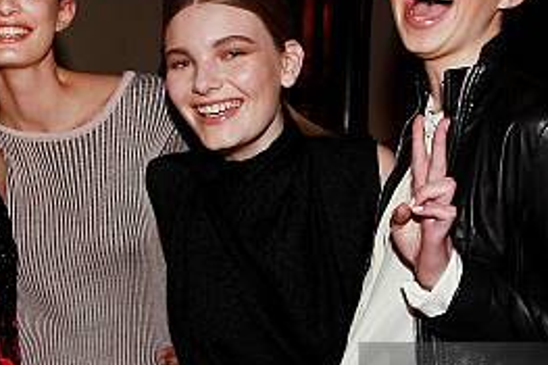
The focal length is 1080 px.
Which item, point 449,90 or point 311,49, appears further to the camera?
point 311,49

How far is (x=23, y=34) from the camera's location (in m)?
2.03

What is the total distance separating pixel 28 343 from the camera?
2033 millimetres

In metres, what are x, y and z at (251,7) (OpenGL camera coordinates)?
(-0.04, 0.29, -1.84)

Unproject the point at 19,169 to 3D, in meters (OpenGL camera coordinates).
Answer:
(-0.49, 0.02, -2.07)

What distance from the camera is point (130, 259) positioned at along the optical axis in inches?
81.3

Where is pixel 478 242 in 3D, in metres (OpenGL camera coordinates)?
(0.29, -0.09, -1.52)

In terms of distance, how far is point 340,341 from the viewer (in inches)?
66.2

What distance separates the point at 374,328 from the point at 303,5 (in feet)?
14.0

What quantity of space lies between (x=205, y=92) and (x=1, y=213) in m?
0.45

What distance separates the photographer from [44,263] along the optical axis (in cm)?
203

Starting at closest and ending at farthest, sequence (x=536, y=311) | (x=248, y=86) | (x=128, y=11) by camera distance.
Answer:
(x=536, y=311)
(x=248, y=86)
(x=128, y=11)

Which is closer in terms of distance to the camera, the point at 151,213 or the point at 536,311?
the point at 536,311

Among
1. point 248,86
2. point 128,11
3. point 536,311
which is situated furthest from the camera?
point 128,11

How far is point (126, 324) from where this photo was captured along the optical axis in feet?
6.73

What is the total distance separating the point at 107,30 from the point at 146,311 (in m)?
3.74

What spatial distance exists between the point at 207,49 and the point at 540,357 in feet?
2.43

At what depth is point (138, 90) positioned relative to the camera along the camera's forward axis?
85.3 inches

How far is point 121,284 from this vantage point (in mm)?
2058

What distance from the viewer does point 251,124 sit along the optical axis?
1812mm

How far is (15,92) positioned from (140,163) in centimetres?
28

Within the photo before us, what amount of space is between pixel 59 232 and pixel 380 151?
2.08 ft
